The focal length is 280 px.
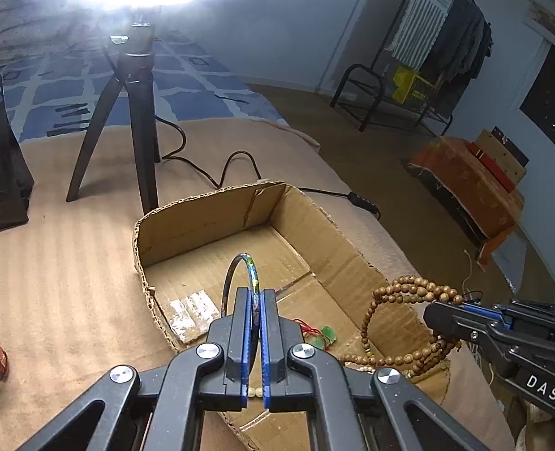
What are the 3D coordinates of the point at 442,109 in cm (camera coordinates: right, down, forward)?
(153.3, -104.8, 203.2)

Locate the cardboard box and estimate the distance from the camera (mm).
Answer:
[208, 221], 252 mm

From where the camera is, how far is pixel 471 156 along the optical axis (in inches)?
54.45

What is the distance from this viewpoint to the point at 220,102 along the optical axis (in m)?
0.55

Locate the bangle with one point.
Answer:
(241,275)

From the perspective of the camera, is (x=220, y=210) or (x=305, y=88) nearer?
(x=220, y=210)

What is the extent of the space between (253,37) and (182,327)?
1.74 metres

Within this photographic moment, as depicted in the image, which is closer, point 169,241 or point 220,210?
point 169,241

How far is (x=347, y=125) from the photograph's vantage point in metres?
1.70

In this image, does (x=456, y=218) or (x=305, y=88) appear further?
(x=305, y=88)

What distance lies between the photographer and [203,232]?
25.6 cm

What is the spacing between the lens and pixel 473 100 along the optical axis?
2.11 meters

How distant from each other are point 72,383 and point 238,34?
1.76m

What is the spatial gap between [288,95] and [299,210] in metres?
1.71

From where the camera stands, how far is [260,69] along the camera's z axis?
1.63m

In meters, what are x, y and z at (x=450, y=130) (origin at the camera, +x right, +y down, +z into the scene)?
(1.914, -1.025, 2.453)

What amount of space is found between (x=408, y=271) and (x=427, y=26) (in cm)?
196.9

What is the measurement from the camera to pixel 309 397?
6.6 centimetres

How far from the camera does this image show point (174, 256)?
245 millimetres
